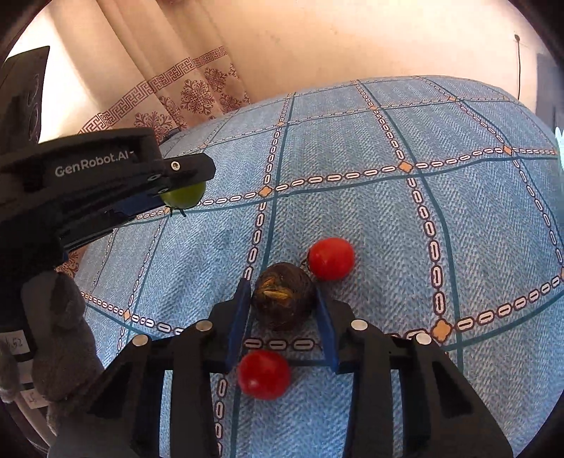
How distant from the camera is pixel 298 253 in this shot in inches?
5.69

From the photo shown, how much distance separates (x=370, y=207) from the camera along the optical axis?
0.479ft

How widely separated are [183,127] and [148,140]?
63.2 cm

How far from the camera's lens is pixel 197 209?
21.2 centimetres

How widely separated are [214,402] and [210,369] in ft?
0.225

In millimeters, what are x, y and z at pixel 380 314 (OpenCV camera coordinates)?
(55, 46, 103)

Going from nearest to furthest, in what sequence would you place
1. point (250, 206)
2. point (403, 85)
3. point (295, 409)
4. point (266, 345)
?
point (295, 409)
point (266, 345)
point (250, 206)
point (403, 85)

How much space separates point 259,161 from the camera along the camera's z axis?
22.7 centimetres

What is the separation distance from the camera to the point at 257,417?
8.9 centimetres

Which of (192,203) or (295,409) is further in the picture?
(192,203)

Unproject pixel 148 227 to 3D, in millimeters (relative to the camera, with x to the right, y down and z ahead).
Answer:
(-162, -4, 233)

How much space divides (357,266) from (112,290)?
0.259m

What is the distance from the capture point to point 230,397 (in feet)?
0.326

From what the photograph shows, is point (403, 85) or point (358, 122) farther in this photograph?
point (403, 85)

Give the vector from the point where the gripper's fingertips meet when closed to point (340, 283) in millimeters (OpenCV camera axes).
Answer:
(35, -5, -6)

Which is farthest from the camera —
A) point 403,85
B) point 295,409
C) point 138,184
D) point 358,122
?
point 403,85

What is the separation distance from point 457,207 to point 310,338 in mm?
132

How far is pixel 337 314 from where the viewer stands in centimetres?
8.8

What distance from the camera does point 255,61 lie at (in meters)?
0.758

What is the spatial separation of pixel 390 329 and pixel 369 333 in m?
0.037

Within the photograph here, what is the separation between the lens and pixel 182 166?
3.95 inches

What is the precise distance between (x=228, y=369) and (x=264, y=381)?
0.104 ft

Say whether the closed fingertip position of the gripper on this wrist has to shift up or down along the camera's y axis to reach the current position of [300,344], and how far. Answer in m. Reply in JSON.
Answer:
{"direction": "down", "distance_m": 0.027}

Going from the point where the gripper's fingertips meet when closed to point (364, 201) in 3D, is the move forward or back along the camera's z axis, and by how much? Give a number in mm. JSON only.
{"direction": "forward", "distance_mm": 22}

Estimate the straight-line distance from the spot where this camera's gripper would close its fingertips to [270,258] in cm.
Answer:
2.9

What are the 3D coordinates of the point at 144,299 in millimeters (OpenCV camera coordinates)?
(-125, 63, 165)

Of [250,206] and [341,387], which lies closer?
[341,387]
